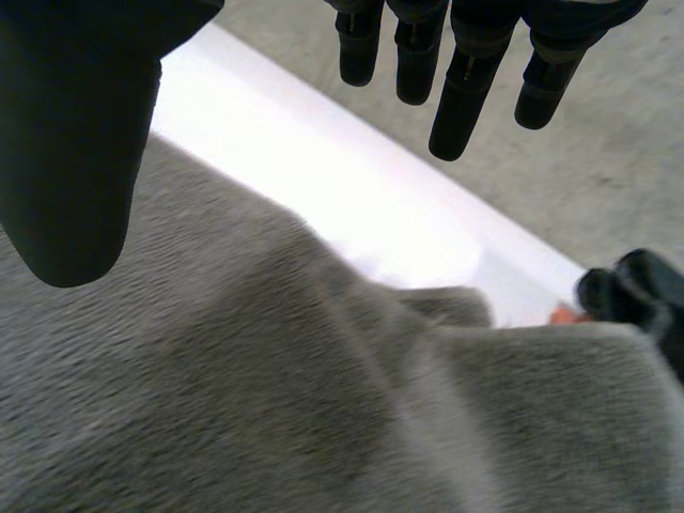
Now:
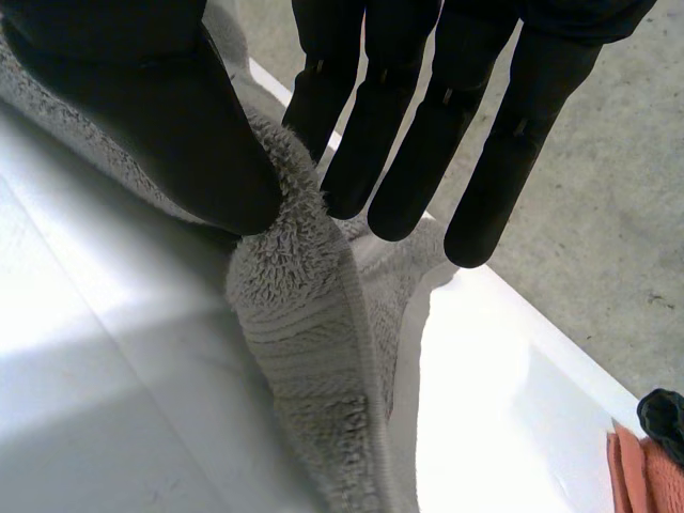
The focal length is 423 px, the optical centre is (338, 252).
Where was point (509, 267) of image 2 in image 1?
[467, 174]
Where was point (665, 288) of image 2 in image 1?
[612, 170]
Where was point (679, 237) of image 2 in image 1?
[621, 119]
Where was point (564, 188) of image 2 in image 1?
[510, 87]
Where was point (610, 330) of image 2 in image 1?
[567, 219]
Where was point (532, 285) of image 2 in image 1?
[491, 188]
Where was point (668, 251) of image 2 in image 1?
[613, 134]
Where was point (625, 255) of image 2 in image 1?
[574, 145]
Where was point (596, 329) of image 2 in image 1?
[554, 220]
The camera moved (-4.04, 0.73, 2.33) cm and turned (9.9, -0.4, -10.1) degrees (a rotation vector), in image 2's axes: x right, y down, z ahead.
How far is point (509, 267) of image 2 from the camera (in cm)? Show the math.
Match in image 1: (467, 174)
Lens distortion: small
With the camera's turn undone = (467, 174) rotated by (-9.9, 0.4, 10.1) degrees = (474, 271)
Shift in x = 474 - 509 = -35 px
Pixels from centre = 474 - 338 = 136 px
Depth = (focal length × move right - pixels from centre × move ahead) / shift = (423 × (-4.04) - 136 × 2.33) / (-35) = (-1708.92 - 316.88) / (-35) = -2025.8 / (-35) = 57.9 cm
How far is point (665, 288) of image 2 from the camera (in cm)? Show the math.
Match in image 1: (612, 170)
Lens distortion: small
With the camera's turn undone = (612, 170) rotated by (-9.9, 0.4, 10.1) degrees = (618, 293)
Shift in x = 618 - 665 = -47 px
Pixels from centre = 618 - 338 = 280 px
Depth = (focal length × move right - pixels from centre × move ahead) / shift = (423 × (-4.04) - 280 × 2.33) / (-47) = (-1708.92 - 652.4) / (-47) = -2361.32 / (-47) = 50.2 cm
